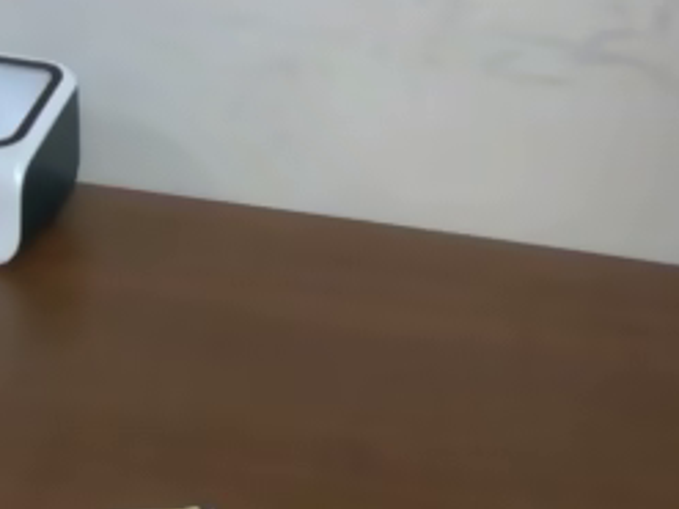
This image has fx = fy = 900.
depth reading for pixel (94, 403): 412 millimetres.
line length pixel (182, 427) to pixel (600, 72): 357 millimetres.
estimated depth of pixel (182, 427): 401 millimetres.
pixel (204, 64) depth value: 603 millimetres.
pixel (449, 433)–pixel (595, 163) distance: 268 millimetres.
3D dist pixel (94, 403) to pixel (180, 28): 282 millimetres.
